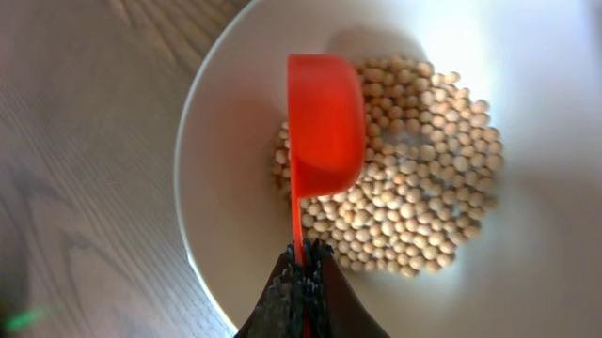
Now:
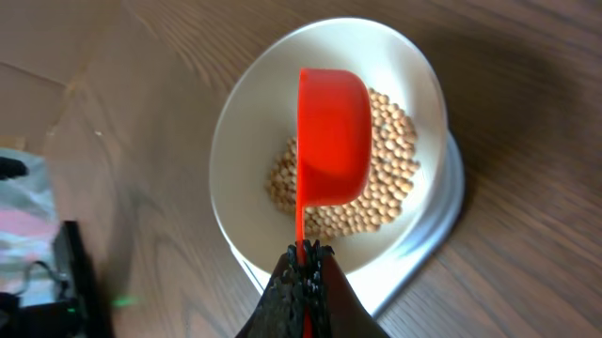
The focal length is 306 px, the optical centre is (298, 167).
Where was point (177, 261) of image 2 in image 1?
[103, 271]
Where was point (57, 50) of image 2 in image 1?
out of view
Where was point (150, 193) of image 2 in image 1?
[46, 177]
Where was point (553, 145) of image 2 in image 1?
out of view
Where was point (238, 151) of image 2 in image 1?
[213, 147]
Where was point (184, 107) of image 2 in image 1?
[90, 53]
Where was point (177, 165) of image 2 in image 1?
[87, 139]
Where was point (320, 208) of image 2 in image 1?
[334, 226]
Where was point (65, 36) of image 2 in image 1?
out of view
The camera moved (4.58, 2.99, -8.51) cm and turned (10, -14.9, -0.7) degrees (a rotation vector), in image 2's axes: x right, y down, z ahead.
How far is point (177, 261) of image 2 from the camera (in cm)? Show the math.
In image 1: (103, 271)
Lens distortion: small
Corrected for the turn = (103, 271) rotated by (-10, 14.9, 0.7) degrees = (190, 316)
Disparity in y = 316 - 261 = 55 px
Pixels from centre = 316 - 167 = 149 px
Depth = (focal length * move down - pixels from centre * move ahead) / disparity = (306 * 2.99 - 149 * (-8.51)) / 55 = (914.94 - (-1267.99)) / 55 = 2182.93 / 55 = 39.7 cm
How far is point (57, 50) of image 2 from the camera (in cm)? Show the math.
In image 1: out of view, so can't triangulate
Depth ~ 71.3 cm
